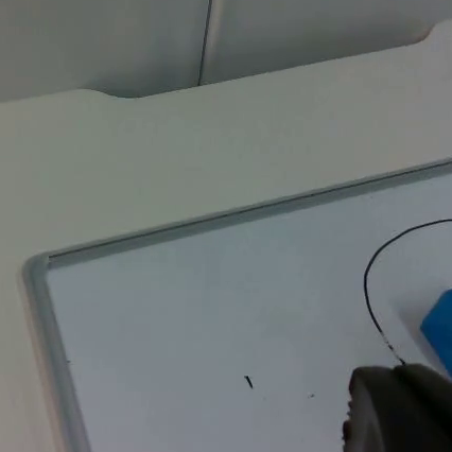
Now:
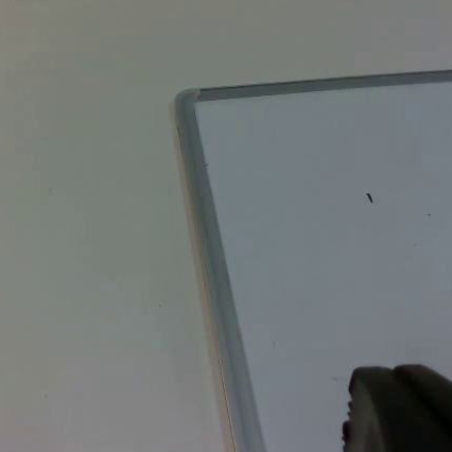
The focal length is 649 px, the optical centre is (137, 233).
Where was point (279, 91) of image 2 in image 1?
[136, 244]
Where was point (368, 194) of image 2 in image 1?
[247, 377]
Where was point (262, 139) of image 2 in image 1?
[125, 314]
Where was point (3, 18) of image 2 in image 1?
out of view
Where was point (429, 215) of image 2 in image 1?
[310, 394]
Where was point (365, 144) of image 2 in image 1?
[234, 305]
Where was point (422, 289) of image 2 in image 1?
out of view
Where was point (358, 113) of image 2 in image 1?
[221, 262]
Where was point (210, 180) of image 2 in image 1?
[74, 384]
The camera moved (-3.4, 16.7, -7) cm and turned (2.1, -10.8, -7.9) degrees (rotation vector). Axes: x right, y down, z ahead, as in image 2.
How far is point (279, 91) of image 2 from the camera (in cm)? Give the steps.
Same point in image 1: (136, 244)
Lens distortion: small
With the camera's turn undone = (136, 244) rotated by (-2.1, 10.8, 7.9) degrees = (256, 277)
Parallax in y = 277 − 91 = 186 px
Pixels from centre = 277 − 233 = 44 px
Depth = (focal length × move down − pixels from centre × move ahead) ÷ parallax = (649 × 16.7 − 44 × (-7)) ÷ 186 = (10838.3 − (-308)) ÷ 186 = 11146.3 ÷ 186 = 59.9 cm
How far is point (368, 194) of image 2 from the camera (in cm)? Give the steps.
Same point in image 1: (247, 377)
Lens distortion: small
With the camera's turn undone = (247, 377) rotated by (-2.1, 10.8, 7.9) degrees = (356, 433)
Parallax in y = 433 − 194 = 239 px
Pixels from centre = 433 − 233 = 200 px
Depth = (focal length × move down − pixels from centre × move ahead) ÷ parallax = (649 × 16.7 − 200 × (-7)) ÷ 239 = (10838.3 − (-1400)) ÷ 239 = 12238.3 ÷ 239 = 51.2 cm
